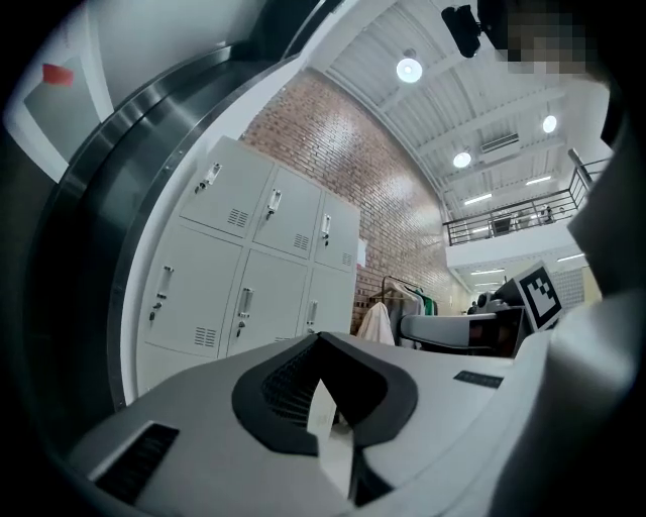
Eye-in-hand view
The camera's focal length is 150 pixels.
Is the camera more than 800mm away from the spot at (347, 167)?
Yes
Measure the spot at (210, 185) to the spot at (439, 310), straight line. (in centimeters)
Estimated: 458.3cm.
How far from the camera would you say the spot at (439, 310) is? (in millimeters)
3137mm from the camera.
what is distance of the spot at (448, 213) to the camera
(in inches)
The depth is 204.0in.
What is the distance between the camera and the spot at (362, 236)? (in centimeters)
That's 164.3cm.
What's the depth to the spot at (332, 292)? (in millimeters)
Around 745mm.
